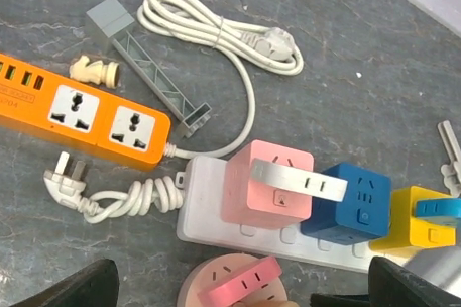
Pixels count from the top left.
Sliding the yellow cube @ (417, 234) straight sideways in the image until it meets the white power strip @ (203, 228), which direction would it travel: right or left?
left
If this photo were mirrored top-to-bottom, would the white power strip appear on the left or right of the yellow cube @ (417, 234)?
left
